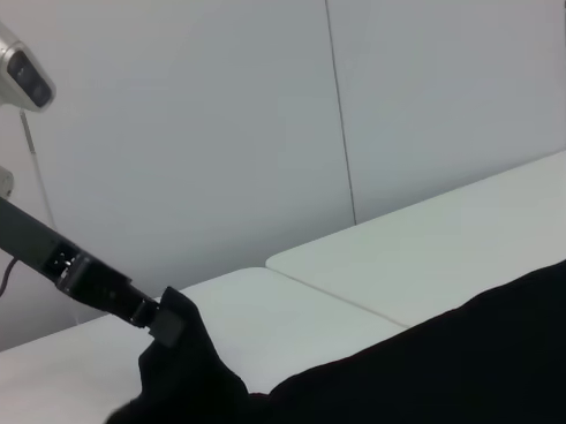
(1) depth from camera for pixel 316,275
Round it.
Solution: 0.76 m.
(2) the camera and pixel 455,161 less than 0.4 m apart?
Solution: No.
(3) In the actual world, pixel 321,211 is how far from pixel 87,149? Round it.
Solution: 0.32 m.
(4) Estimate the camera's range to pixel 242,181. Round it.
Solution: 0.89 m.
